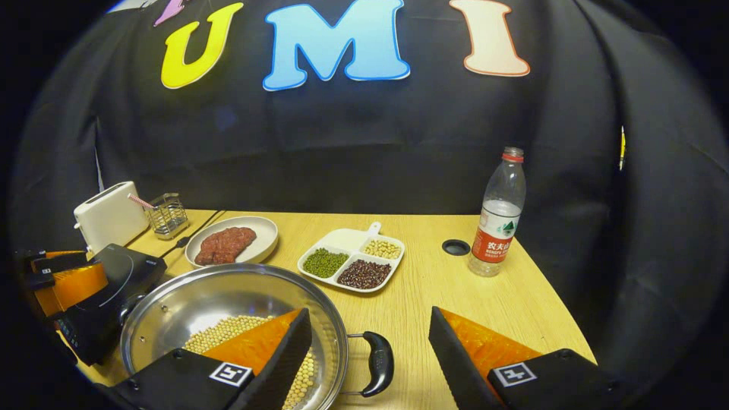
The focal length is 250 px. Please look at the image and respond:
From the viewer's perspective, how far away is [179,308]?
0.799ft

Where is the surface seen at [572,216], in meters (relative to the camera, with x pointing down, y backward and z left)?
(0.030, -0.507, -0.591)

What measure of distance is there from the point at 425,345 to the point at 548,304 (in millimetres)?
213

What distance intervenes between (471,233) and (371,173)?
11.30 inches

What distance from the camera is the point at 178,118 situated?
57.1 centimetres

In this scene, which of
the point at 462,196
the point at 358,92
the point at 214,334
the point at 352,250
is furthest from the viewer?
the point at 462,196

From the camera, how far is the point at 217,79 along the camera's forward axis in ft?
1.692

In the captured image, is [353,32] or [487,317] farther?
[353,32]

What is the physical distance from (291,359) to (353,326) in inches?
8.48

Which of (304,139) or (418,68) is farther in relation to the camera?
(304,139)

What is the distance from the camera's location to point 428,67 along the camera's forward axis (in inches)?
18.67

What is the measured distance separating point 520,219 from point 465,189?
0.639ft

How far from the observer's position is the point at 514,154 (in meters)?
0.303

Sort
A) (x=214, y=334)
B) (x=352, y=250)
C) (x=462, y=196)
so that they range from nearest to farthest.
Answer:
(x=214, y=334)
(x=352, y=250)
(x=462, y=196)

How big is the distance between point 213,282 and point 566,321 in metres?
0.524

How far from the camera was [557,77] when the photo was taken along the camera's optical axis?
16.06 inches

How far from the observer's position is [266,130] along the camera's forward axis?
1.891ft

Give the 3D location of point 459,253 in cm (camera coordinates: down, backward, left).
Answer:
(10.6, -43.4, -18.2)

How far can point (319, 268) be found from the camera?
0.394 metres

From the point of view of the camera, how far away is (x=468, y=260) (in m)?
0.413

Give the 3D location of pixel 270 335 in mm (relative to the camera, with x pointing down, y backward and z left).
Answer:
(74, -101, 48)

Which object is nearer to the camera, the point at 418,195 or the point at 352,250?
the point at 352,250

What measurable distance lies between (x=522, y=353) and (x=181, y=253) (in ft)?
1.988
